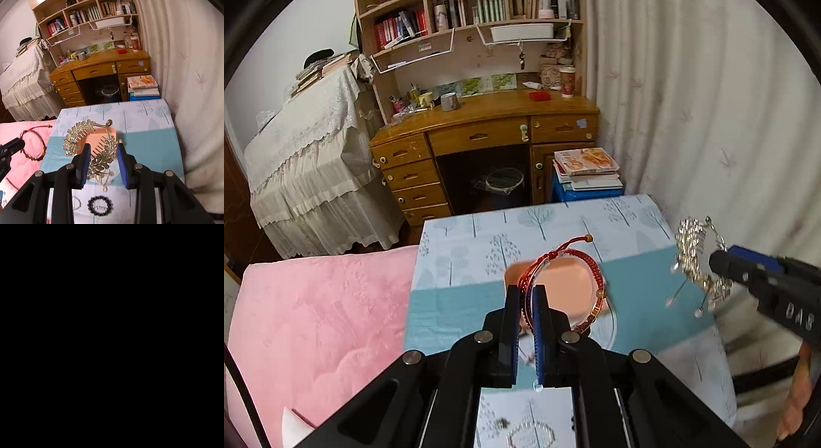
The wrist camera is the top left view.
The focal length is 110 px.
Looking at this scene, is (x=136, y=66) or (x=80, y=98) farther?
(x=80, y=98)

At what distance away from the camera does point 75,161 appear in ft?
0.268

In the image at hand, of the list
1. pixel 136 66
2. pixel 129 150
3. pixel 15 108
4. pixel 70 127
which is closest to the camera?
pixel 129 150

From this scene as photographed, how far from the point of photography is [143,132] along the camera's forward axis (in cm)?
45.1

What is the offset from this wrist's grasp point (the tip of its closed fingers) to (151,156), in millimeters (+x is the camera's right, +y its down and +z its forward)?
(167, 126, 245)

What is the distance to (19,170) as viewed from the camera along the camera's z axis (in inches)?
19.85

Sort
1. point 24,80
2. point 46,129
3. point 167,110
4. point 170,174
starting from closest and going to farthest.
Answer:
1. point 170,174
2. point 167,110
3. point 46,129
4. point 24,80

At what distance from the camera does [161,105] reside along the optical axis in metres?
0.534

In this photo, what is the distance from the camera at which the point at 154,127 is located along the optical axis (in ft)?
1.491

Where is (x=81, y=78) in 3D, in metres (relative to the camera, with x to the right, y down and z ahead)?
(-0.347, -0.394, 1.134)

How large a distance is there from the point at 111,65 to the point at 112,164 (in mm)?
928

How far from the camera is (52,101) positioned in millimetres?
1318

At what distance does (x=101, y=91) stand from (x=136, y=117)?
3.399 ft

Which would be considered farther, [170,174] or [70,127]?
[70,127]

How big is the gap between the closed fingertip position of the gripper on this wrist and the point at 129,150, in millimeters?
312

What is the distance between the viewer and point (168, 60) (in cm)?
57.2

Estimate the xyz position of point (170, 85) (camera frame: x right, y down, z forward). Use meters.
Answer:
(0.382, -0.176, 0.598)

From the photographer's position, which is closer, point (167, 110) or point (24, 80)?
point (167, 110)

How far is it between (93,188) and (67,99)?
129.5cm

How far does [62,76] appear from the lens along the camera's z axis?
43.81 inches

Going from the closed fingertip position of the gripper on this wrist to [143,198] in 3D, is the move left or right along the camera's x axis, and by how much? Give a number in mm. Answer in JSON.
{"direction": "right", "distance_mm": 29}

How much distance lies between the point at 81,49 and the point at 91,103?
86.7 centimetres

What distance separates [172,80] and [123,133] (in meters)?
0.445

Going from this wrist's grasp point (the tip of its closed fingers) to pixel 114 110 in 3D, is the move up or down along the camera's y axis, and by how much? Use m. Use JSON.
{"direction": "up", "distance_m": 0.054}

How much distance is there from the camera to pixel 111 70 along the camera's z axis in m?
1.048

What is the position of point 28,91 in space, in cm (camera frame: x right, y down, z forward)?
(-120.9, -32.0, 116.0)

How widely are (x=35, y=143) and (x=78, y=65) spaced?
0.902 meters
